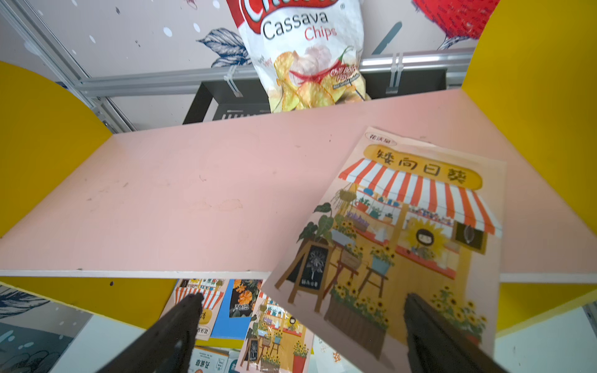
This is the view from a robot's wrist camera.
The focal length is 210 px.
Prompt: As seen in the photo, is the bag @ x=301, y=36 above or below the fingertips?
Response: above

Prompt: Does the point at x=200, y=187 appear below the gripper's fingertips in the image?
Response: no

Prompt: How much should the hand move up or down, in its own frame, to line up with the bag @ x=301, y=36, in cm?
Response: 12.5 up

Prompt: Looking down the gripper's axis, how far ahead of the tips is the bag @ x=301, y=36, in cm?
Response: 24.5

